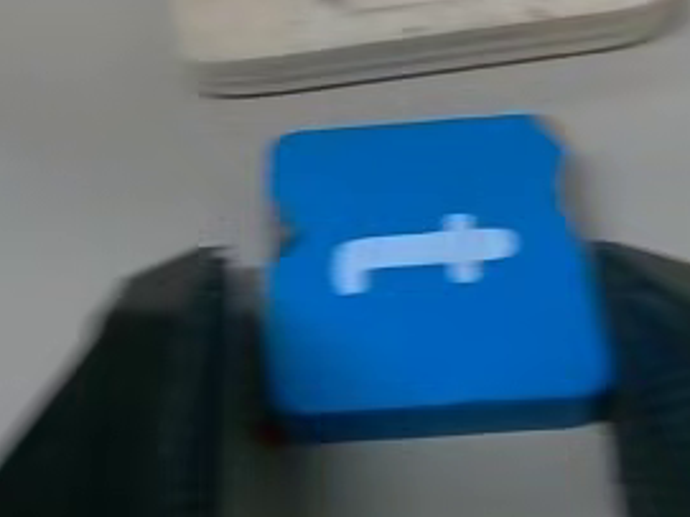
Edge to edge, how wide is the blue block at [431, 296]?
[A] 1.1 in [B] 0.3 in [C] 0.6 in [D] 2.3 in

A

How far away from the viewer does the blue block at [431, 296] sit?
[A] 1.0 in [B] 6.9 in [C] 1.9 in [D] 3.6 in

D

